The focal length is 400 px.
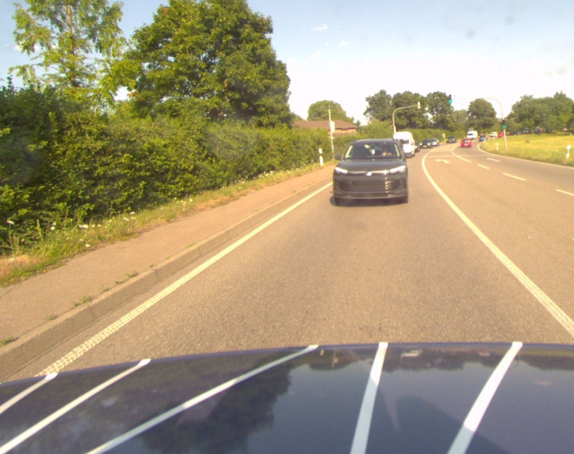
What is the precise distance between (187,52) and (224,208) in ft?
51.8

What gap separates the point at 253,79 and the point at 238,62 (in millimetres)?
1217

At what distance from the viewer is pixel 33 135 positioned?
272 inches

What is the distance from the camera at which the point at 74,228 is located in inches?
285

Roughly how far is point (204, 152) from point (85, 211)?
15.6ft

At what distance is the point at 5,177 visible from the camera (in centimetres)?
646

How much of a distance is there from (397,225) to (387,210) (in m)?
1.74

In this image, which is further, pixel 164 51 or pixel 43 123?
pixel 164 51

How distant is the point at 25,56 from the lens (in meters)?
13.6

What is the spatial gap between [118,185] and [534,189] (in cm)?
1100

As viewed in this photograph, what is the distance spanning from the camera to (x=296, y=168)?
20687 millimetres

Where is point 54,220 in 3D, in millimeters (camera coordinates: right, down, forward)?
(-3427, -211, 7306)

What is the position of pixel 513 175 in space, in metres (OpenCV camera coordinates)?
(9.58, -1.96, 15.07)

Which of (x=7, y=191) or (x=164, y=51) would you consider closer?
(x=7, y=191)

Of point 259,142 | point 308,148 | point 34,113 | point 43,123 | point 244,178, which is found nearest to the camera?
point 43,123

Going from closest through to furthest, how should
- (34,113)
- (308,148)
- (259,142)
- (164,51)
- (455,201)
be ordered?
(34,113)
(455,201)
(259,142)
(164,51)
(308,148)

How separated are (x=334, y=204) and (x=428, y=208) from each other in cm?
233

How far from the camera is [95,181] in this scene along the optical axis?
7.89 meters

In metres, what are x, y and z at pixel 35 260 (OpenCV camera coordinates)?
(-3.09, 0.32, 6.25)

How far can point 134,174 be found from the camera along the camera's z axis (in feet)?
27.6

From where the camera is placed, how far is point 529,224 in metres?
6.88

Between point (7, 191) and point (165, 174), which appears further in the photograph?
point (165, 174)

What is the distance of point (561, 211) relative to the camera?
25.0ft
